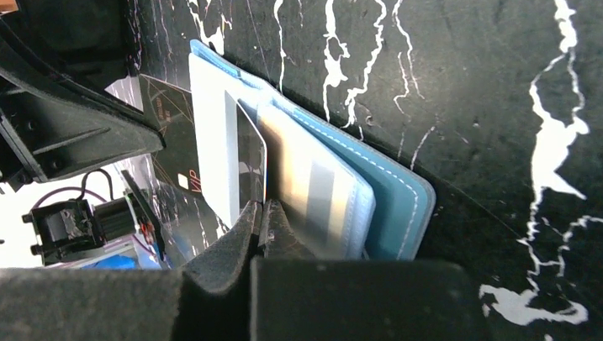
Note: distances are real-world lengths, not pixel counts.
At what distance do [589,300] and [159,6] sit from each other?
0.848 feet

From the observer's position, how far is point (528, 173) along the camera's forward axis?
3.10 inches

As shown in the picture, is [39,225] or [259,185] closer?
[259,185]

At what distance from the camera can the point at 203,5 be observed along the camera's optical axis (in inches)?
7.11

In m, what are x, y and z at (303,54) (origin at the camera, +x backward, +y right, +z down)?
(-0.127, 0.000, -0.041)

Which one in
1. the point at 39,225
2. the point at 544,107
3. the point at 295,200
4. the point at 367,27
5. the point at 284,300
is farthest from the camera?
the point at 39,225

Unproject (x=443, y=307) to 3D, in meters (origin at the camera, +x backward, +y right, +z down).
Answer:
(-0.032, 0.012, 0.012)

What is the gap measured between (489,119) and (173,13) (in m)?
0.199

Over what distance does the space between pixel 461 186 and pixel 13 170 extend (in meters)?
0.254

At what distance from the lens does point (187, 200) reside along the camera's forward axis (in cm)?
31.5

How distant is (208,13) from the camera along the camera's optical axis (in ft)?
0.585

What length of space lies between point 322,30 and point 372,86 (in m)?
0.026

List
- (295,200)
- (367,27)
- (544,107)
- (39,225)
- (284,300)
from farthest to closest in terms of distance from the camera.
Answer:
(39,225)
(295,200)
(367,27)
(544,107)
(284,300)

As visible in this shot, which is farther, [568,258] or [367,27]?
[367,27]

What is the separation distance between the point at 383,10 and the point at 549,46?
41 mm

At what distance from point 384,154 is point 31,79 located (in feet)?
0.695

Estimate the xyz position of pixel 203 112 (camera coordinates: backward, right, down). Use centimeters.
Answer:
(-19.4, -5.3, -3.2)

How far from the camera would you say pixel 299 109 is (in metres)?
0.134

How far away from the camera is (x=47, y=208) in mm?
480

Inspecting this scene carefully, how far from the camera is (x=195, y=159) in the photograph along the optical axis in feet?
0.753

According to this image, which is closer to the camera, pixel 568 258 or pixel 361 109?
pixel 568 258

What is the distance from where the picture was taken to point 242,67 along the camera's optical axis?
16.5 cm

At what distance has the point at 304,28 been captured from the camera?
0.123 metres
